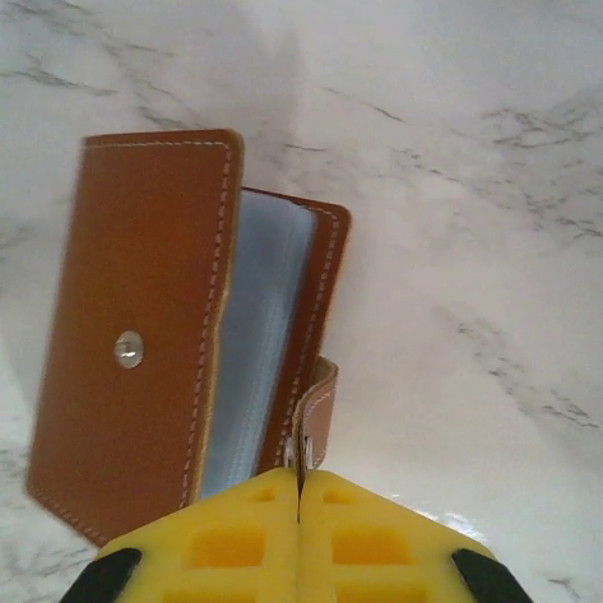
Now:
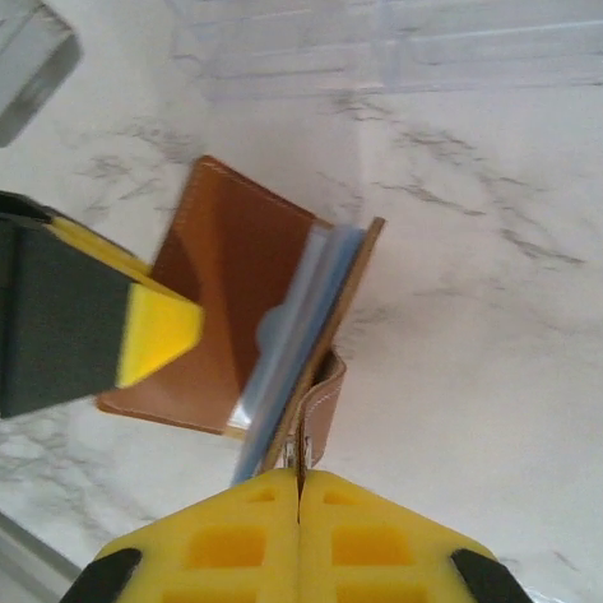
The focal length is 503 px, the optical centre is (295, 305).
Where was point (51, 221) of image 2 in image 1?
moved
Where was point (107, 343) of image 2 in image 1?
out of view
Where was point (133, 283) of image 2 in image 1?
moved
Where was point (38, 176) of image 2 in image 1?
out of view
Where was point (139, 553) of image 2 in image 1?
on the gripper
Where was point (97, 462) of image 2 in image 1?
out of view
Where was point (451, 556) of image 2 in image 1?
on the gripper
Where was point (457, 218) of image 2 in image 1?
[87, 102]
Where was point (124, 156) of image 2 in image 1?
out of view
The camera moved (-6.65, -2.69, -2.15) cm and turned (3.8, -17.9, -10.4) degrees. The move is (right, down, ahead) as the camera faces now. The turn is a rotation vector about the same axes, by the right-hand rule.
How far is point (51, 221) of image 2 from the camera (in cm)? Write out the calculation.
In image 1: it moved, so can't triangulate
Estimated depth ≈ 17.7 cm
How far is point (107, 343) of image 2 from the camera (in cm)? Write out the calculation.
In image 1: out of view, so can't triangulate
Estimated depth ≈ 15.6 cm
